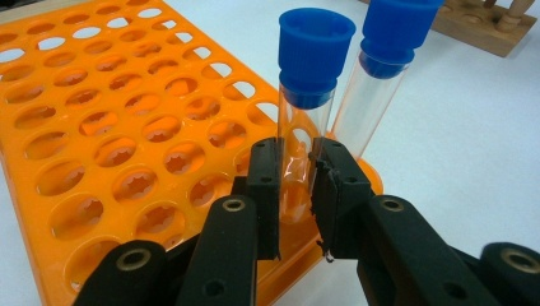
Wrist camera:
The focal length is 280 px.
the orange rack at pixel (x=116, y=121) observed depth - 14 centimeters
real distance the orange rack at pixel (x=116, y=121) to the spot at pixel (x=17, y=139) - 4 centimeters
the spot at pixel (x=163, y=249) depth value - 6 centimeters
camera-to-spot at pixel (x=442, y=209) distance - 16 centimeters
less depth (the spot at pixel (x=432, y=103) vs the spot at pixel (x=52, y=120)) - the spot at pixel (x=52, y=120)
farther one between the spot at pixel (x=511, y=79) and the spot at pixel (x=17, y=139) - the spot at pixel (x=511, y=79)
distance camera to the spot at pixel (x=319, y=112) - 7 centimeters
